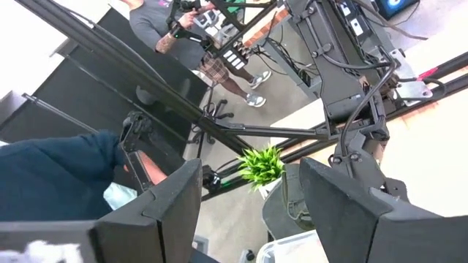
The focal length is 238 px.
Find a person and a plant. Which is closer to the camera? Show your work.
Person: pixel (185, 50), depth ~ 196.2 cm
Plant: pixel (262, 164), depth ~ 60.9 cm
Comparison: 60.9 < 196.2
Closer to the camera: plant
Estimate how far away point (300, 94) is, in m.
2.19
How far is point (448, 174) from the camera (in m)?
0.43
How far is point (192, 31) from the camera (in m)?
1.68
